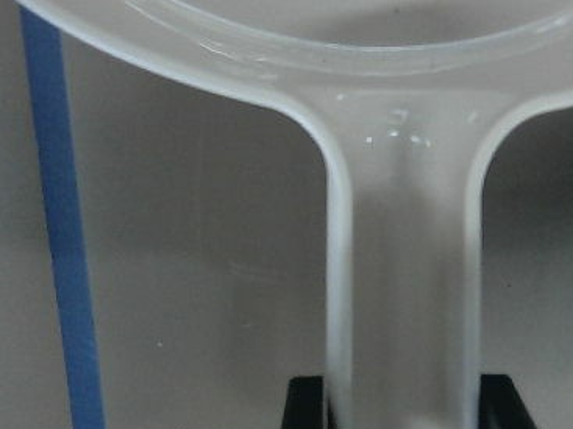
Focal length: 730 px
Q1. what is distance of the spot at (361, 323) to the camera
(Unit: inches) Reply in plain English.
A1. The estimated depth of the spot at (361, 323) from the camera is 5.9 inches.

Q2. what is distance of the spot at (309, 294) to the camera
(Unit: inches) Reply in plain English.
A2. The estimated depth of the spot at (309, 294) from the camera is 9.1 inches.

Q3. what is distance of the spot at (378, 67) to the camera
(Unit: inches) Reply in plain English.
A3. The estimated depth of the spot at (378, 67) from the camera is 6.9 inches.

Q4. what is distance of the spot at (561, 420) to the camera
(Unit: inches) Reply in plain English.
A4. The estimated depth of the spot at (561, 420) from the camera is 9.7 inches.

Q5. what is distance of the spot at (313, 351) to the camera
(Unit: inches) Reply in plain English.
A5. The estimated depth of the spot at (313, 351) from the camera is 9.3 inches.

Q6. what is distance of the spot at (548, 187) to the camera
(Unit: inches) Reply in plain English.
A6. The estimated depth of the spot at (548, 187) from the camera is 8.9 inches.

